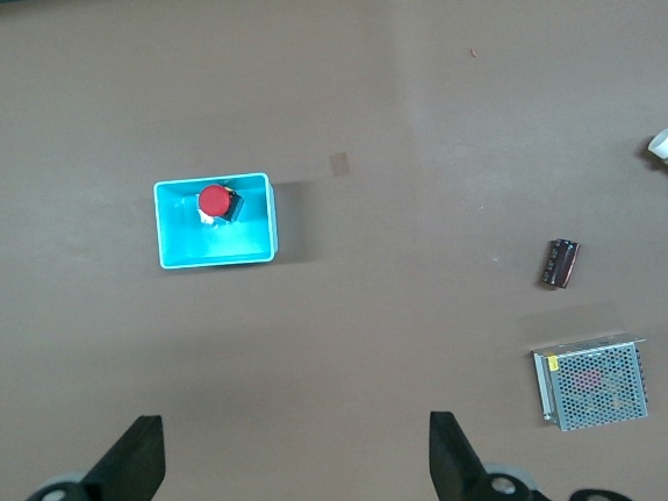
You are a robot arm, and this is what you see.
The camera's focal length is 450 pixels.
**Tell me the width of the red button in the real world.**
I'd put it at 3.8 cm.

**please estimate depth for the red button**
Approximately 54.2 cm.

